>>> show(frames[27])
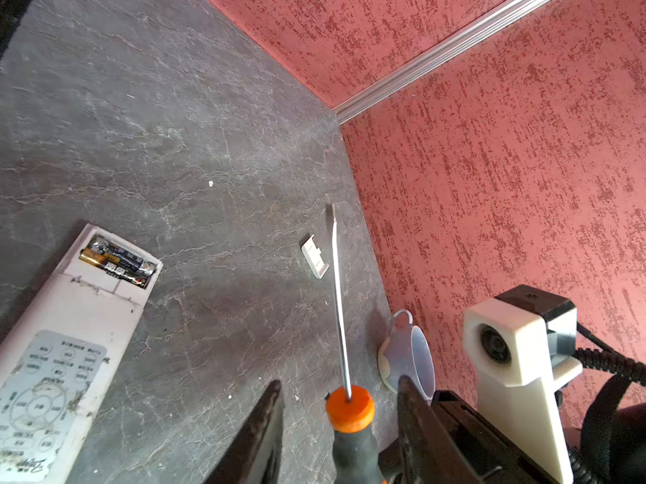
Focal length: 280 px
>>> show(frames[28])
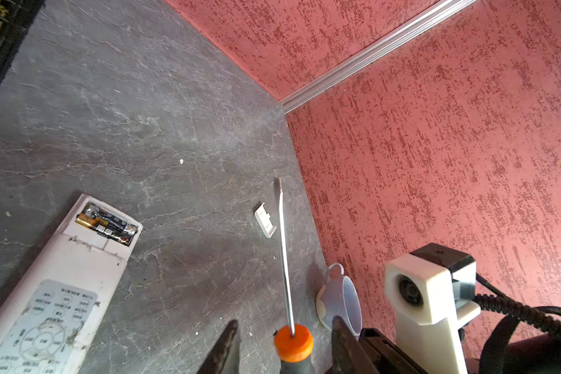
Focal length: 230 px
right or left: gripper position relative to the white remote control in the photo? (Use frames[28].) Right.
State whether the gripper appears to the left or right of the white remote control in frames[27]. Right.
